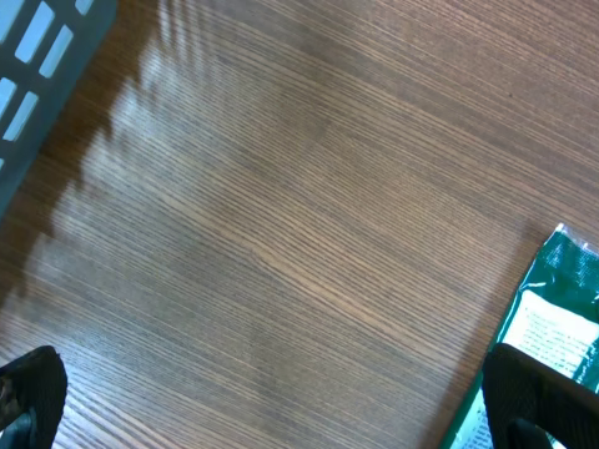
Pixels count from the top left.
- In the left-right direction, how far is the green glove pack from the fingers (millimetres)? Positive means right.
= 195
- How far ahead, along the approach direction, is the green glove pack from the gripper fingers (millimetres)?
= 128
